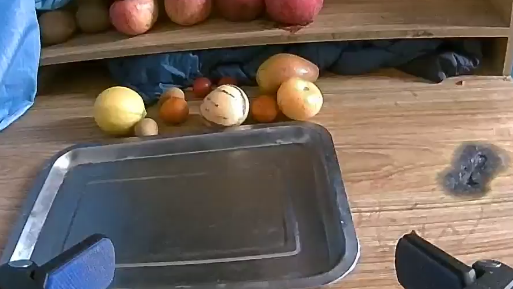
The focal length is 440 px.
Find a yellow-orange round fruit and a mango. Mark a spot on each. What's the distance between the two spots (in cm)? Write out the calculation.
Yellow-orange round fruit: pixel (299, 98), depth ≈ 44.9 cm
Mango: pixel (285, 70), depth ≈ 48.2 cm
Offset across the image ≈ 3.6 cm
Depth offset = 48.2 - 44.9 = 3.3 cm
Total distance = √(offset across the image² + depth offset²) = √(3.6² + 3.3²) = 4.9 cm
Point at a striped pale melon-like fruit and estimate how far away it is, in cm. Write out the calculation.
Location: (226, 104)
Edge pixels: (199, 105), (249, 105)
Apparent span = 249 - 199 = 50 px
True span ≈ 5.1 cm
Depth = focal length × true span / apparent span = 440 × 5.1 / 50 = 44.9 cm
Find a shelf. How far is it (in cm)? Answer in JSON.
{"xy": [395, 22], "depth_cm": 49.1}
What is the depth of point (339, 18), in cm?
51.8
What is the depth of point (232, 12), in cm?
53.1
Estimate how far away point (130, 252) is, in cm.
34.8
